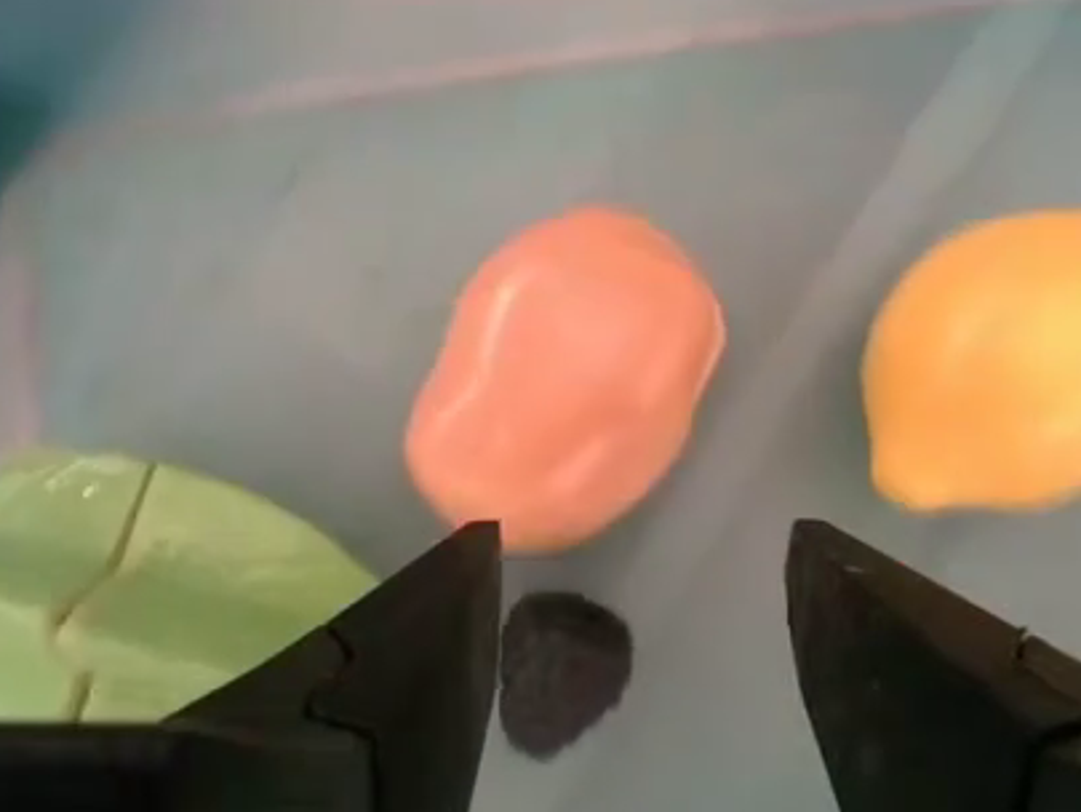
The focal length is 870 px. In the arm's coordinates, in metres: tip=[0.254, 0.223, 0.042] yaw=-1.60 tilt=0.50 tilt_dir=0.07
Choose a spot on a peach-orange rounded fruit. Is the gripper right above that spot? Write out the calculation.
Peach-orange rounded fruit: pixel (564, 375)
Spot straight below the gripper: (643, 553)
Gap right in the picture ≈ -0.011 m
Gap up in the picture ≈ 0.026 m
Picture right, in the arm's axes = (cos(yaw), sin(yaw)) = (cos(-1.60), sin(-1.60)) = (-0.029, -1.000)
Picture up, in the arm's axes = (-sin(yaw), cos(yaw)) = (1.000, -0.029)
Move = gap right · picture right + gap up · picture up = -0.011 · (-0.029, -1.000) + 0.026 · (1.000, -0.029) = (0.026, 0.010) m
New position = tip + move = (0.254, 0.223) + (0.026, 0.010) = (0.280, 0.233) m
Length of the move = √(0.026² + 0.010²) = 0.028 m
Lined up (within 0.02 m)? 0.028 ≥ 0.02, so no
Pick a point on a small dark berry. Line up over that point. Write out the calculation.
Small dark berry: pixel (564, 669)
Spot straight below the gripper: (643, 553)
Gap right in the picture ≈ -0.013 m
Gap up in the picture ≈ -0.019 m
Picture right, in the arm's axes = (cos(yaw), sin(yaw)) = (cos(-1.60), sin(-1.60)) = (-0.029, -1.000)
Picture up, in the arm's axes = (-sin(yaw), cos(yaw)) = (1.000, -0.029)
Move = gap right · picture right + gap up · picture up = -0.013 · (-0.029, -1.000) + (-0.019) · (1.000, -0.029) = (-0.019, 0.014) m
New position = tip + move = (0.254, 0.223) + (-0.019, 0.014) = (0.235, 0.237) m
Length of the move = √((-0.019)² + 0.014²) = 0.024 m
Lined up before the move (within 0.02 m)? 0.024 ≥ 0.02, so no
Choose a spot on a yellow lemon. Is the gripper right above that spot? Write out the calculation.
Yellow lemon: pixel (1023, 353)
Spot straight below the gripper: (643, 553)
Gap right in the picture ≈ 0.052 m
Gap up in the picture ≈ 0.028 m
Picture right, in the arm's axes = (cos(yaw), sin(yaw)) = (cos(-1.60), sin(-1.60)) = (-0.029, -1.000)
Picture up, in the arm's axes = (-sin(yaw), cos(yaw)) = (1.000, -0.029)
Move = gap right · picture right + gap up · picture up = 0.052 · (-0.029, -1.000) + 0.028 · (1.000, -0.029) = (0.026, -0.053) m
New position = tip + move = (0.254, 0.223) + (0.026, -0.053) = (0.280, 0.170) m
Length of the move = √(0.026² + (-0.053)²) = 0.059 m
Lined up (within 0.02 m)? 0.059 ≥ 0.02, so no
